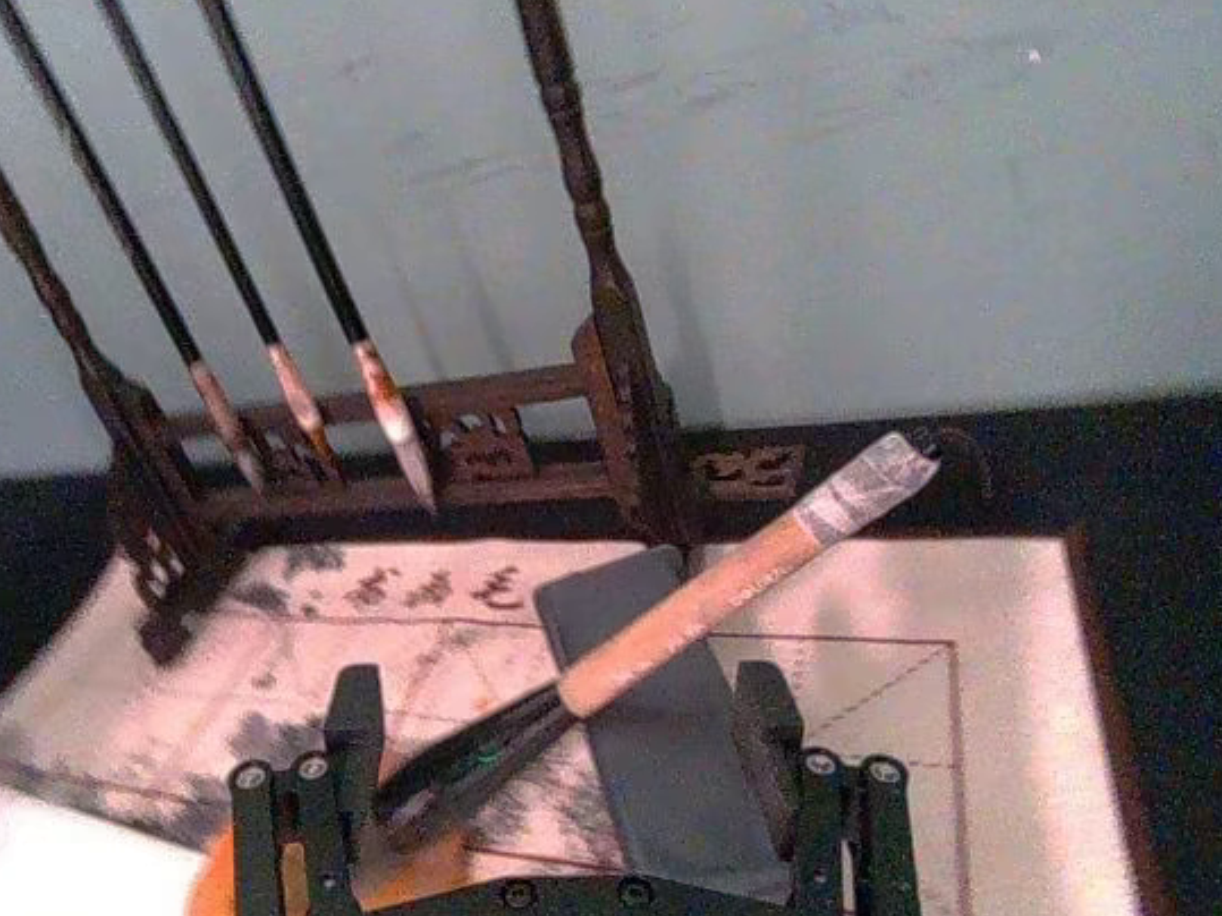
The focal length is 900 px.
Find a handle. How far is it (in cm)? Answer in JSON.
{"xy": [889, 470], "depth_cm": 21.0}
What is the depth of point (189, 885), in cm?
31.9
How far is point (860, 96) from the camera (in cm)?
35.8
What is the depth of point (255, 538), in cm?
51.2
